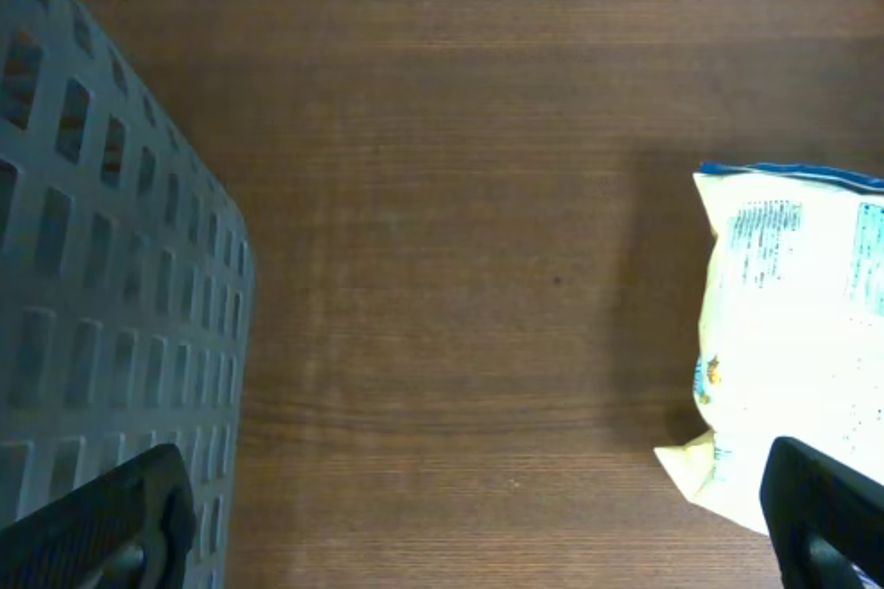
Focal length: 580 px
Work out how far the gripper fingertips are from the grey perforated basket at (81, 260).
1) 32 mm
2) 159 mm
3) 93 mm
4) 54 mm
2

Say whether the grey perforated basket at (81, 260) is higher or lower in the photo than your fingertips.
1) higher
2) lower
1

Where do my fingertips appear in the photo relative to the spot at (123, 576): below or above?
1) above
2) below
1

